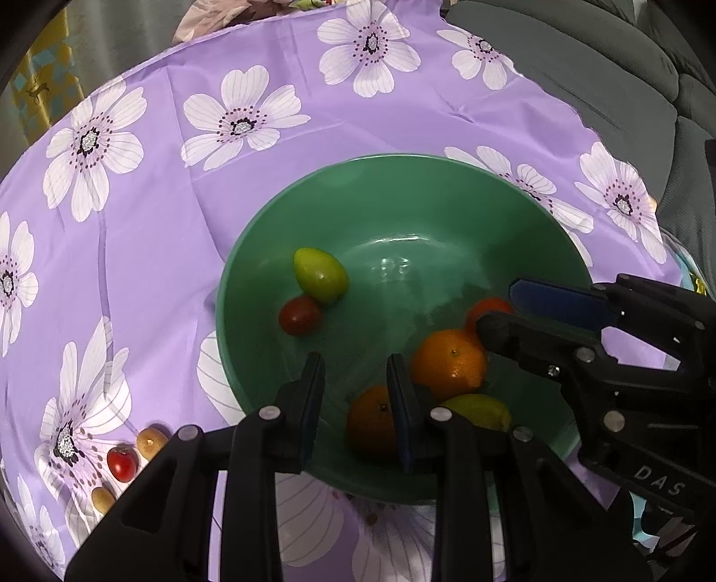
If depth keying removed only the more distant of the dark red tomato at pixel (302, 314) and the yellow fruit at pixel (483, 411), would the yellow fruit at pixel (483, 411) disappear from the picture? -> no
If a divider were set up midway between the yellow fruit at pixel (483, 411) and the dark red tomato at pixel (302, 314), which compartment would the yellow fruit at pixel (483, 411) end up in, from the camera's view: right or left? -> right
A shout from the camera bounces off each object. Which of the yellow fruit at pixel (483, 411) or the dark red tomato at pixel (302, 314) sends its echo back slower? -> the dark red tomato
